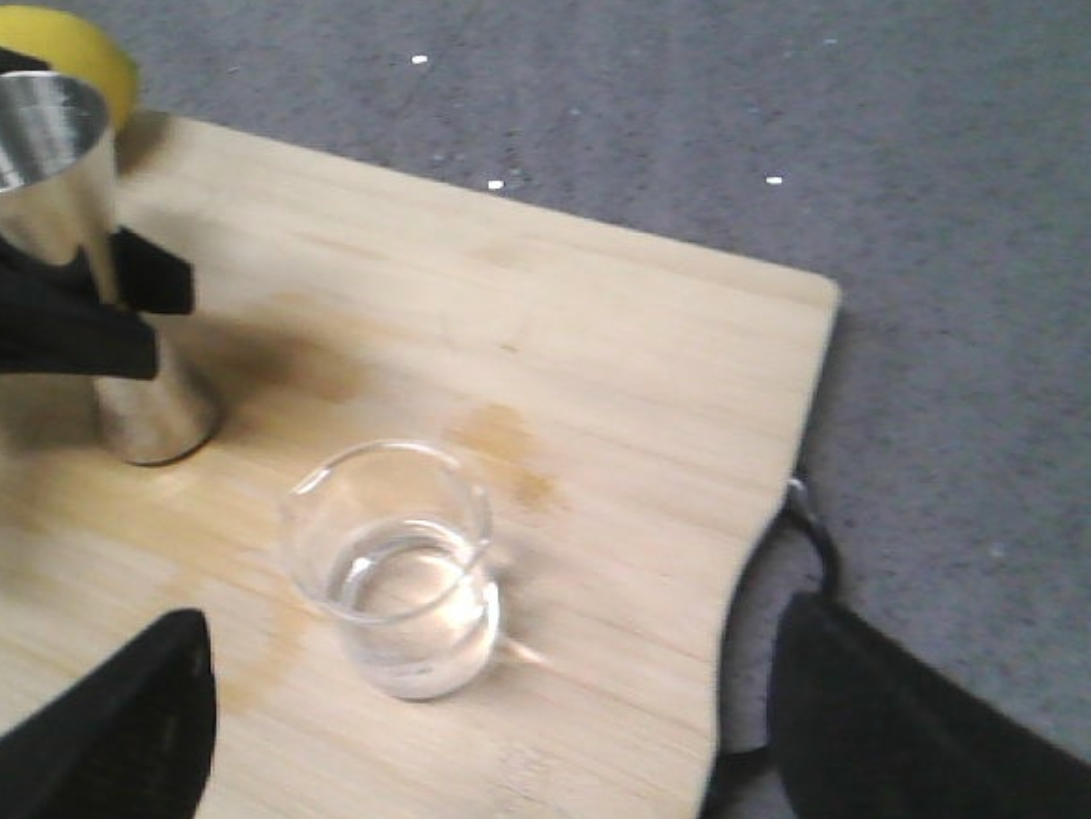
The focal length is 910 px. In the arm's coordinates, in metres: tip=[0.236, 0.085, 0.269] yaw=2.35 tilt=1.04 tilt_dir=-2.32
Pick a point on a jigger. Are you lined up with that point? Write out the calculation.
Jigger: at (15, 144)
Spot straight below the gripper: below the picture
Gap right in the picture ≈ -0.123 m
Gap up in the picture ≈ 0.158 m
Picture right, in the arm's axes = (cos(yaw), sin(yaw)) = (cos(2.35), sin(2.35)) = (-0.703, 0.711)
Picture up, in the arm's axes = (-sin(yaw), cos(yaw)) = (-0.711, -0.703)
Move = gap right × picture right + gap up × picture up = -0.123 × (-0.703, 0.711) + 0.158 × (-0.711, -0.703) = (-0.026, -0.199) m
New position = tip + move = (0.236, 0.085) + (-0.026, -0.199) = (0.210, -0.114) m
Distance to move = √((-0.026)² + (-0.199)²) = 0.201 m
Lined up (within 0.02 m)? 0.201 ≥ 0.02, so no
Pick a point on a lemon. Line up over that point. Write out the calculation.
Lemon: at (53, 36)
Spot straight below the gripper: below the picture
Gap right in the picture ≈ -0.171 m
Gap up in the picture ≈ 0.294 m
Picture right, in the arm's axes = (cos(yaw), sin(yaw)) = (cos(2.35), sin(2.35)) = (-0.703, 0.711)
Picture up, in the arm's axes = (-sin(yaw), cos(yaw)) = (-0.711, -0.703)
Move = gap right × picture right + gap up × picture up = -0.171 × (-0.703, 0.711) + 0.294 × (-0.711, -0.703) = (-0.089, -0.328) m
New position = tip + move = (0.236, 0.085) + (-0.089, -0.328) = (0.147, -0.243) m
Distance to move = √((-0.089)² + (-0.328)²) = 0.340 m
Lined up before moving (within 0.02 m)? 0.340 ≥ 0.02, so no
